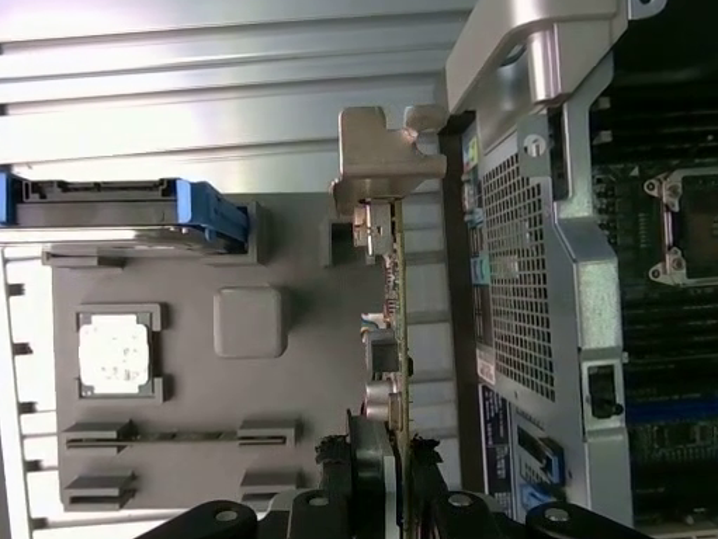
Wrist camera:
Say the depth of the point at (159, 469).
Options: 7.1 in | 14.0 in
14.0 in
I'd like the distance from the camera to the point at (38, 470).
Options: 14.3 in | 27.6 in | 7.5 in
14.3 in
please estimate depth for the point at (166, 508)
Options: 1.3 in | 2.9 in | 14.0 in | 6.4 in
14.0 in
What depth does the camera see the point at (472, 258) at?
Options: 13.8 in | 8.2 in
13.8 in
Tell me which of the point at (180, 414) and the point at (201, 237) sits nearer to the lens.
Options: the point at (201, 237) | the point at (180, 414)
the point at (201, 237)
I need the actual distance from the point at (201, 237) to the point at (472, 258), not the on-screen one.
Options: 3.3 in | 7.1 in | 14.9 in
7.1 in
